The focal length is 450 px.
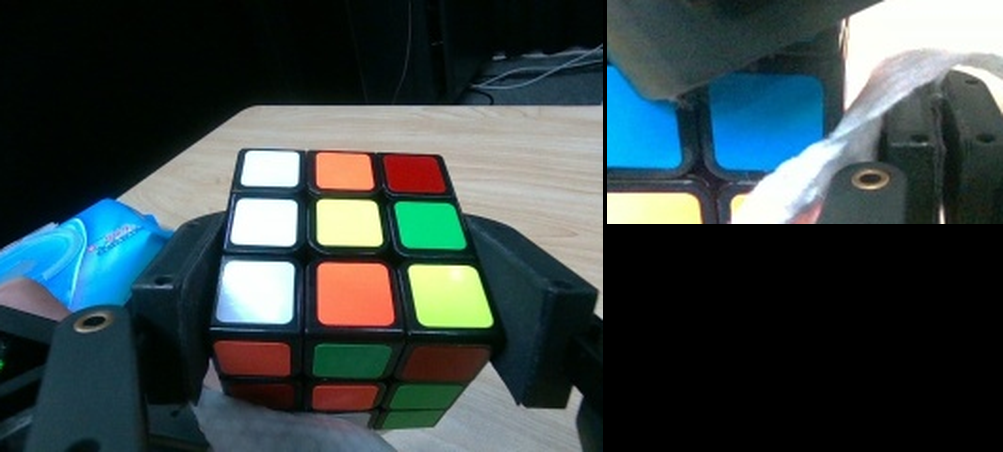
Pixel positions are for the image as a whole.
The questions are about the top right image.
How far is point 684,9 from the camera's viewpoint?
40mm

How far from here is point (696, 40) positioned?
1.62 inches

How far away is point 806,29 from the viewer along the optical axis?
4.0 cm

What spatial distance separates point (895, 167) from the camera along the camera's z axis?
9.1 centimetres

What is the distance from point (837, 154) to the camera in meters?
0.093

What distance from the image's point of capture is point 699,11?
0.040 metres

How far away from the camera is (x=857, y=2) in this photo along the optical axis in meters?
0.039

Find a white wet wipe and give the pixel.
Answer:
(866, 121)

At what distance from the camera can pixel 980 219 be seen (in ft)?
0.284
